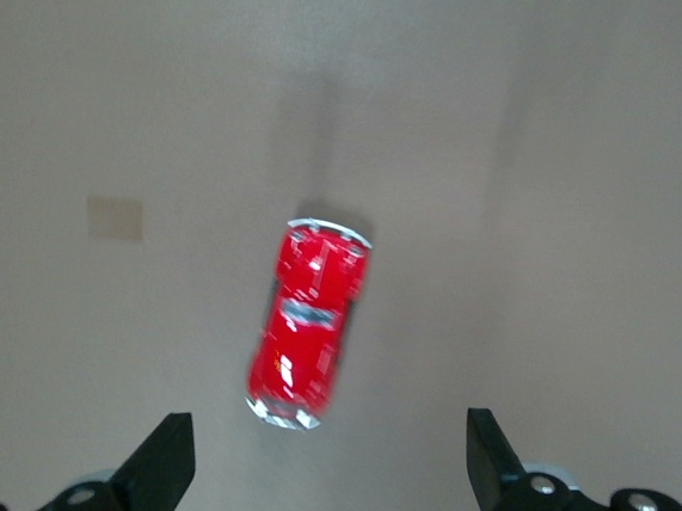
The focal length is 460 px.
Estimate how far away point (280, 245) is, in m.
0.249
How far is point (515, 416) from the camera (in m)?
0.270
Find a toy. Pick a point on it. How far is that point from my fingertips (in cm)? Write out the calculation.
Where the fingertips would meet: at (332, 420), depth ~ 16.4 cm
Toy: at (308, 325), depth ~ 23.0 cm
Forward = object depth - fingertip depth = 23.0 - 16.4 = 6.6 cm
Right of the fingertips ~ -1.6 cm
Down from the fingertips ~ -2.2 cm
Straight-line distance = sqrt(forward**2 + right**2 + down**2) = sqrt(6.6**2 + (-1.6)**2 + (-2.2)**2) = 7.1 cm
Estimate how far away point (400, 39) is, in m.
0.231
